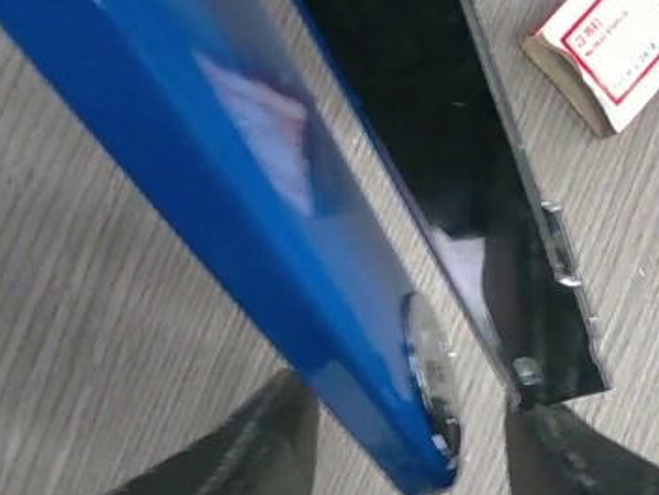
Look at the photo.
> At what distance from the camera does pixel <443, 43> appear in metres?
Looks like 0.087 meters.
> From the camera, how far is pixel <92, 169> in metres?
0.198 meters.
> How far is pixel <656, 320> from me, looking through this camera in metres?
Depth: 0.225 meters.
